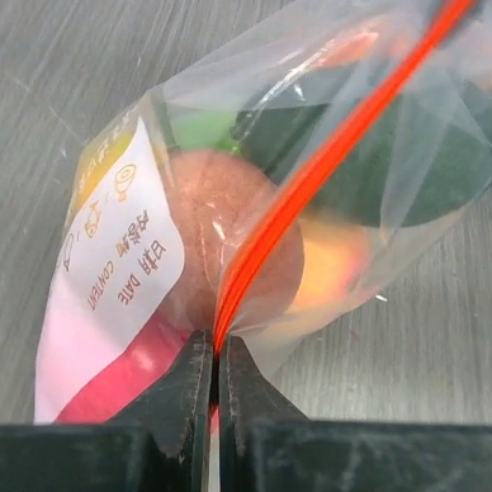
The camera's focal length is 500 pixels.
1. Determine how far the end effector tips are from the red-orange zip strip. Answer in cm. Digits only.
3.3
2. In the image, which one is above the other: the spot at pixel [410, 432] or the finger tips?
the finger tips
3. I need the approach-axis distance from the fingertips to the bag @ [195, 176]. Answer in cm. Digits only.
4.5
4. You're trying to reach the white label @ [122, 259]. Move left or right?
left
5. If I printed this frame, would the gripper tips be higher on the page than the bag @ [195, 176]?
no
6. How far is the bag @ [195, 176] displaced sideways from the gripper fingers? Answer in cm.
left 0.5
